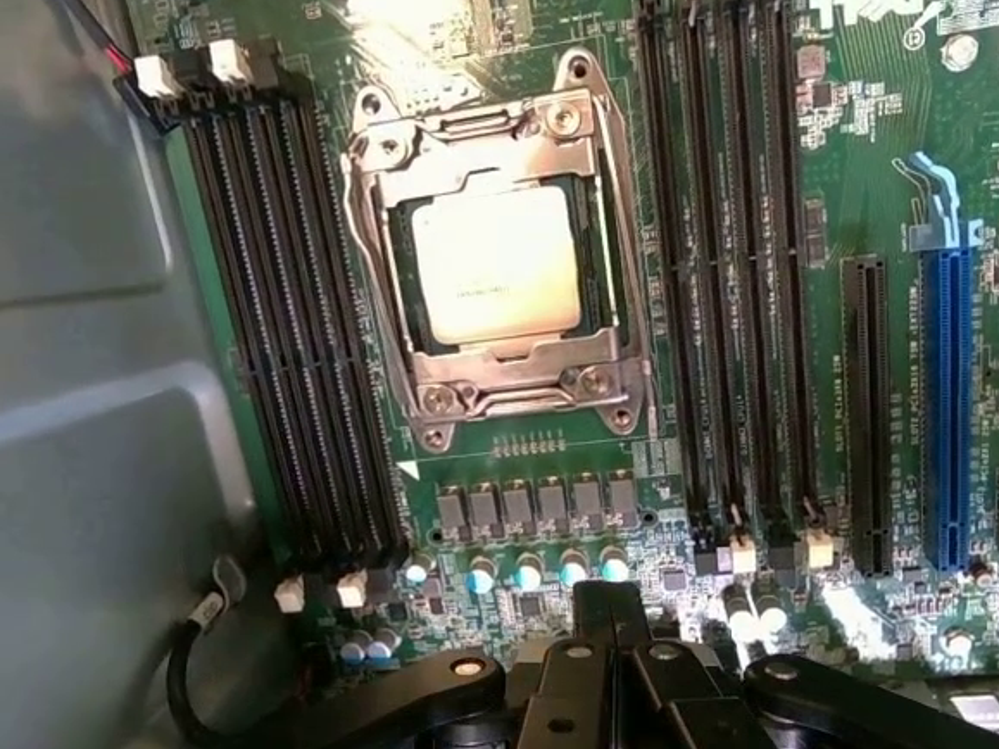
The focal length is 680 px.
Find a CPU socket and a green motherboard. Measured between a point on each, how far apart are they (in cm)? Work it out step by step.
CPU socket: at (489, 211), depth ≈ 17.8 cm
Green motherboard: at (822, 201), depth ≈ 17.6 cm
Difference across the image ≈ 8.7 cm
Depth difference = 17.8 − 17.6 = 0.2 cm
Straight-line distance = √(difference across the image² + depth difference²) = √(8.7² + 0.2²) = 8.7 cm
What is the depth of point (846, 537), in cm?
19.8
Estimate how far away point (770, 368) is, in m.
0.18
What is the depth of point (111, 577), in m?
0.16
